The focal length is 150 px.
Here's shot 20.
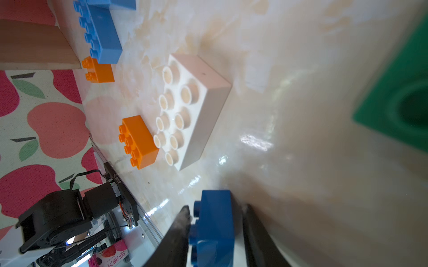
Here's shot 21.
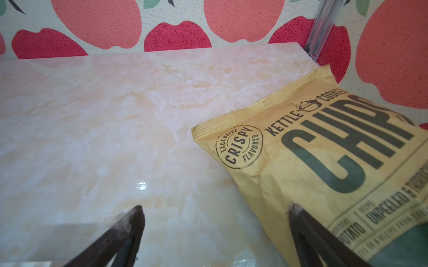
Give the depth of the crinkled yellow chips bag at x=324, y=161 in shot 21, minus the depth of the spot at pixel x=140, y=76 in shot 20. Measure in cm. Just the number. -4.3
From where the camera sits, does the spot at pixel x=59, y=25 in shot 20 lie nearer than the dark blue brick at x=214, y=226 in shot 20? No
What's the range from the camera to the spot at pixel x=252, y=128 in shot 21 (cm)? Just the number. 14.3
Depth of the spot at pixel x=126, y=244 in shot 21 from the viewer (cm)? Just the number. 8.2
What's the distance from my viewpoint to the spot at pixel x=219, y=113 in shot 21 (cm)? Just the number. 24.4
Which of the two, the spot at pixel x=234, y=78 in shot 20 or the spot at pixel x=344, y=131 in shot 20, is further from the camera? spot at pixel x=234, y=78 in shot 20
